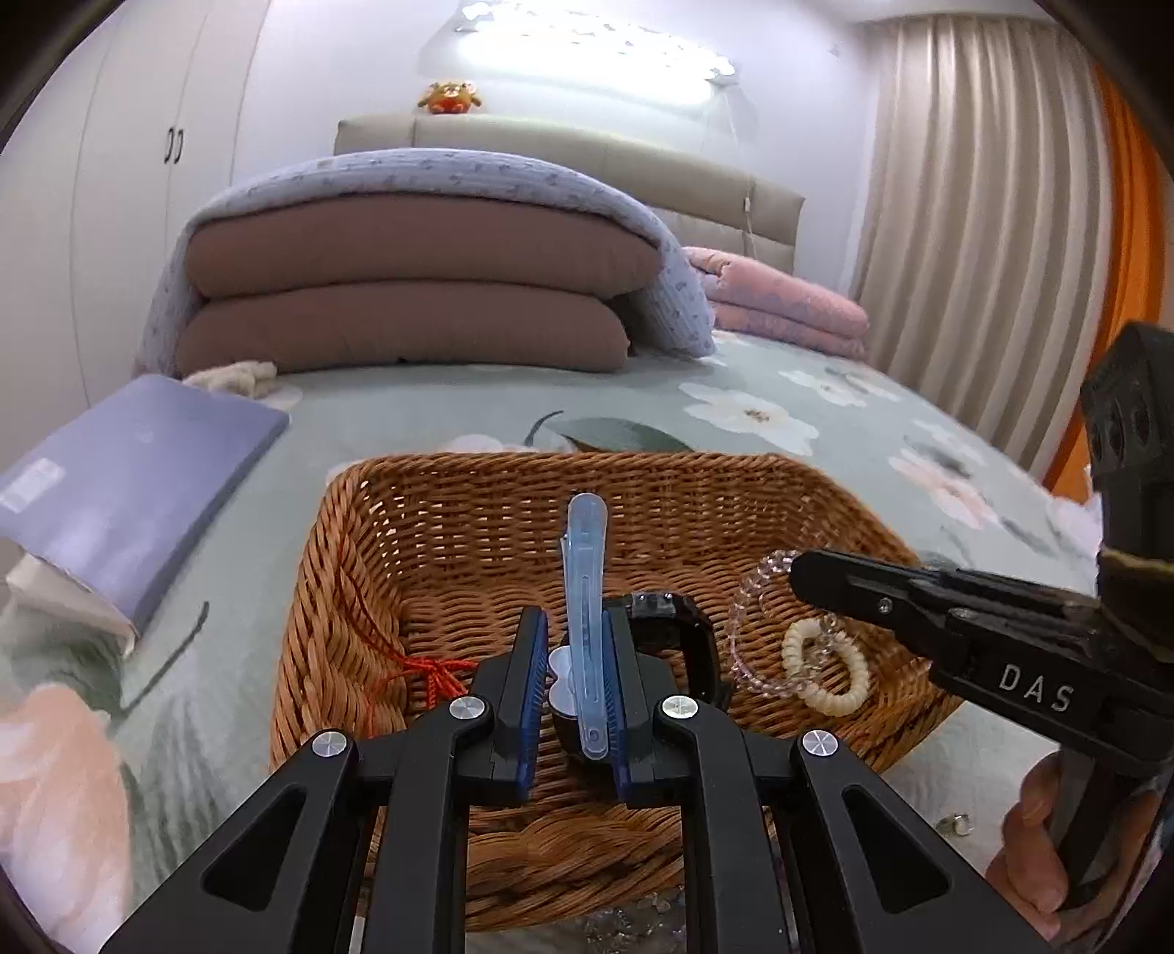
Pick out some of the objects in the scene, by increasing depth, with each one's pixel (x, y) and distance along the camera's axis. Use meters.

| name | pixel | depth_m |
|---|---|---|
| black watch | [659, 621] | 0.153 |
| red string | [441, 679] | 0.163 |
| cream hair tie | [800, 632] | 0.196 |
| brown wicker basket | [438, 556] | 0.217 |
| folded brown blanket | [380, 238] | 0.426 |
| folded brown blanket | [390, 322] | 0.475 |
| folded pink blanket | [726, 277] | 1.093 |
| folded pink blanket | [735, 318] | 1.155 |

